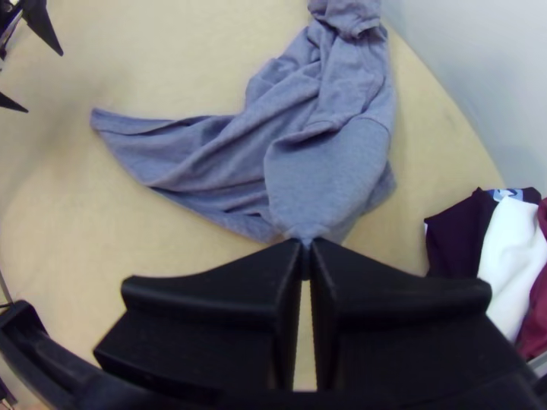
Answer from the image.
Please report the distance between the lens and the spot at pixel [104, 118]. Measure in m. Digits only. 0.248
depth of the spot at pixel [395, 91]
Measure in m. Digits only. 0.319
Which has the lower depth value, the spot at pixel [399, 265] or the spot at pixel [468, 80]? spot at pixel [399, 265]
distance camera the spot at pixel [264, 146]
Measure in m. Digits only. 0.247
Give the 3D distance separating the spot at pixel [223, 237] and the spot at pixel [468, 80]. Measure in m. Digits only. 0.531
